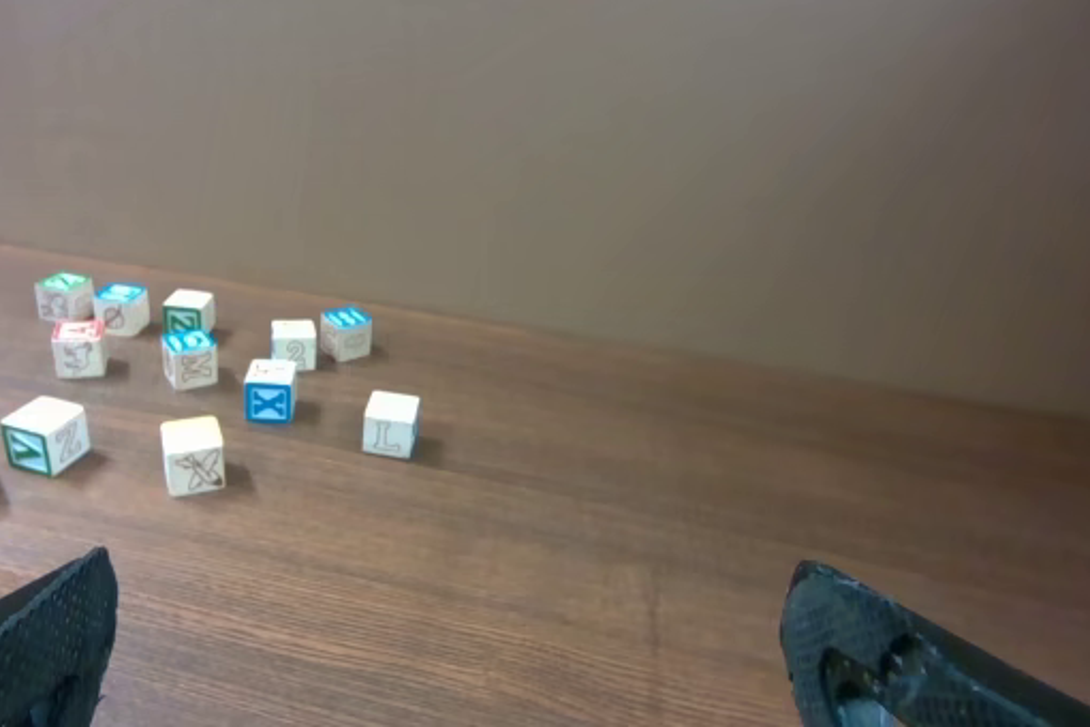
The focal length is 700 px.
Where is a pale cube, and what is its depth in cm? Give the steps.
Position in the image: (45, 439)
Opposite edges: (38, 399), (54, 476)
Size in the image = √((54 - 38)² + (476 - 399)²) = 79 px
Real size ≈ 4.4 cm
Depth = focal length · real size / size in the image = 700 · 4.4 / 79 = 39.0 cm
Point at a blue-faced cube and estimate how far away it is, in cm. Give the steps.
Position in the image: (270, 381)
Opposite edges: (270, 360), (270, 422)
Size in the image = 422 - 360 = 62 px
Real size ≈ 4.0 cm
Depth = focal length · real size / size in the image = 700 · 4.0 / 62 = 45.2 cm
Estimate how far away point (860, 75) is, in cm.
51.6
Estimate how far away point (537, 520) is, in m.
0.394
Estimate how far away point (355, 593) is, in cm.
33.0
